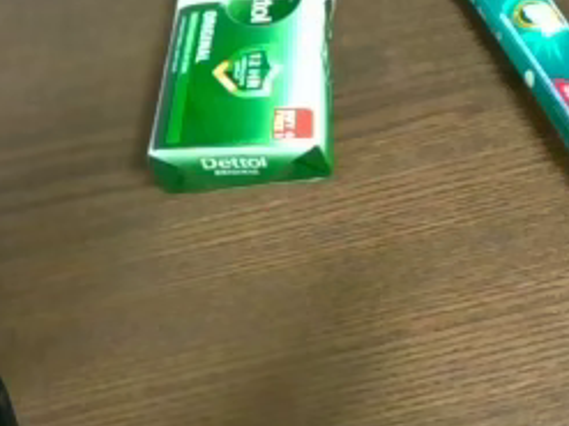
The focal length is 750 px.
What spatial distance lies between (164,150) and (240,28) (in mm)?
51

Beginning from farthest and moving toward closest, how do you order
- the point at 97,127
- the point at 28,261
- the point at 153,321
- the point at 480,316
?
the point at 97,127
the point at 28,261
the point at 153,321
the point at 480,316

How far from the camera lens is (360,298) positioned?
0.231m

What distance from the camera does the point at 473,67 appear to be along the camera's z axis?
10.42 inches

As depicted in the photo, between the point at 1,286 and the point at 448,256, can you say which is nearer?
the point at 448,256

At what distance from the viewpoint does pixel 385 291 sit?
23.1cm

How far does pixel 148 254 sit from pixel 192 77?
2.37 inches

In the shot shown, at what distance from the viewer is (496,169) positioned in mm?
243

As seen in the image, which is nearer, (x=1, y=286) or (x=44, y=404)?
(x=44, y=404)

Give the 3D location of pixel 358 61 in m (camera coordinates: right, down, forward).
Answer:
(0.028, -0.057, 0.277)

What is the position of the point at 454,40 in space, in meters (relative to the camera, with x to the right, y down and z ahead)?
(0.065, -0.065, 0.273)

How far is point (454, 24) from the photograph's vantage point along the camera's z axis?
277 mm

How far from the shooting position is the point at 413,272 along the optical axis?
23.2 centimetres

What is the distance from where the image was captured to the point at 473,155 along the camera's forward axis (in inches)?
9.74

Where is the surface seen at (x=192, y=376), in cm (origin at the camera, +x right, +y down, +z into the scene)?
(-2.6, 4.8, 23.1)

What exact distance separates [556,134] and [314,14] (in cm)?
9.3

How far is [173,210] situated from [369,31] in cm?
10.1

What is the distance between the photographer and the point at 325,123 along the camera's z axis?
24.1cm

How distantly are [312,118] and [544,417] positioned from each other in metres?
0.112

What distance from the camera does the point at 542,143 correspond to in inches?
9.60

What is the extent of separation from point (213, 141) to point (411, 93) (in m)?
0.075

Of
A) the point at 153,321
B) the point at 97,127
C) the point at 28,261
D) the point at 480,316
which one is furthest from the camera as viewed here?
the point at 97,127
